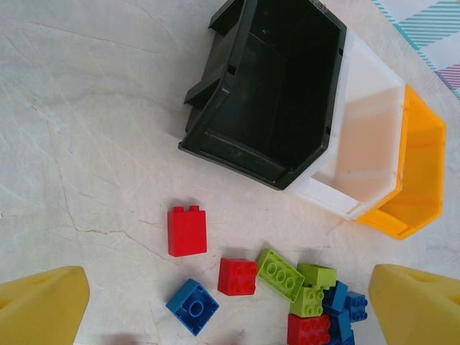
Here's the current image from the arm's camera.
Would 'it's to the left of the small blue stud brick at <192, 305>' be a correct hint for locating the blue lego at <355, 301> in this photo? no
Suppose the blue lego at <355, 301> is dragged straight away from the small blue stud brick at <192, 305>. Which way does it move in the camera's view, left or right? right
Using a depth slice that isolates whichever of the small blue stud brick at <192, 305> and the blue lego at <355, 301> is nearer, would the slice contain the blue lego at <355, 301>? no
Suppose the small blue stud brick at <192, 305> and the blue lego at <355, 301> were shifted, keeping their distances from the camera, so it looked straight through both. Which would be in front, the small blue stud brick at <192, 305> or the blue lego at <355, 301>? the small blue stud brick
